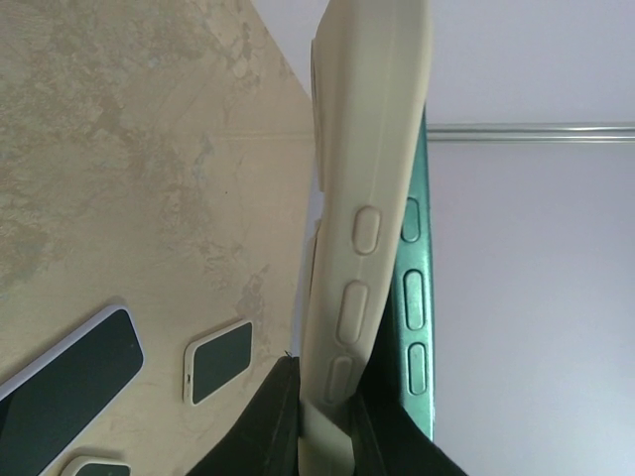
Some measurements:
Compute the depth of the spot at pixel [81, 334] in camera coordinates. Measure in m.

Looks like 0.30 meters.

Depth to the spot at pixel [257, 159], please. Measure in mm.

It's roughly 584 millimeters from the lens.

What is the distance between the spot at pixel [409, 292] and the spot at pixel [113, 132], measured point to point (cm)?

Roughly 34 centimeters.

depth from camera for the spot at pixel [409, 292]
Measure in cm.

About 7 centimeters.

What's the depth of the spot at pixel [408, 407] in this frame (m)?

0.07 meters.

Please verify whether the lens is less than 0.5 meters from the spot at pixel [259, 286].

no

